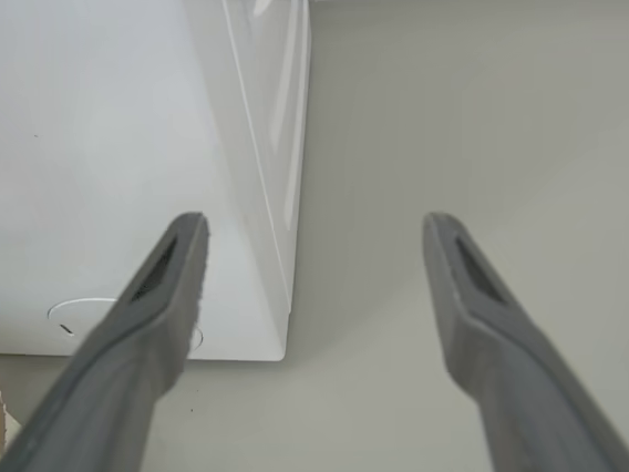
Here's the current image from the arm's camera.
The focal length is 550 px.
* **viewer distance to the point at (519,416):** 7.3 cm
* **distance from the point at (519,416) to the point at (140,394):** 5.2 cm
* **the point at (420,91) distance from viewpoint:** 67.8 cm
